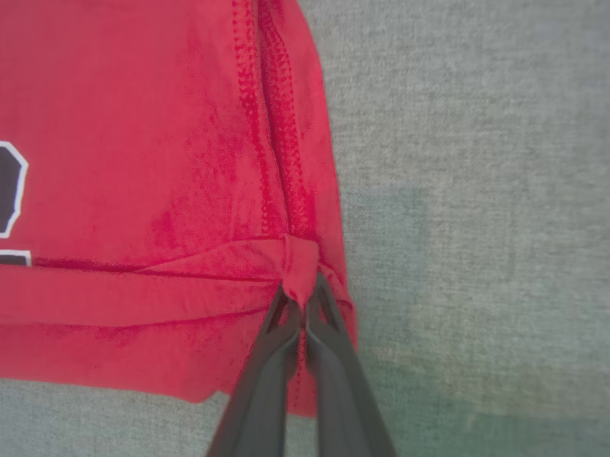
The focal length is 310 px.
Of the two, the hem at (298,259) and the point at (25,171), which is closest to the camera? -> The hem at (298,259)
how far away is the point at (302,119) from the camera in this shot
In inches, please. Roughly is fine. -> Around 4 inches
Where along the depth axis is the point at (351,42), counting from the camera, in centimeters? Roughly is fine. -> Around 11 centimeters
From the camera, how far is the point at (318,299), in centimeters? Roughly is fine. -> Around 9 centimeters
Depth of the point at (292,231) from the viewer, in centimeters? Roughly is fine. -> Around 10 centimeters
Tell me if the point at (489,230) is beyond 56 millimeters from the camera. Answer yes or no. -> Yes
